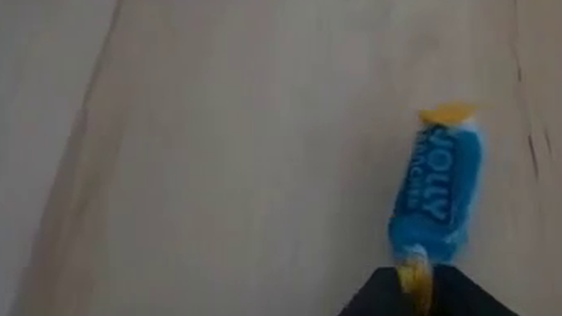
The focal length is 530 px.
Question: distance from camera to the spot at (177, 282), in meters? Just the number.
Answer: 0.111

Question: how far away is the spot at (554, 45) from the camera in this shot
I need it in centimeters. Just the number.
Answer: 13.8

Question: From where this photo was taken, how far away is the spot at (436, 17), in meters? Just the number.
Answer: 0.142

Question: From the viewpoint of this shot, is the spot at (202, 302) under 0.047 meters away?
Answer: Nope

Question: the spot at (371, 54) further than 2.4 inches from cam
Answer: Yep

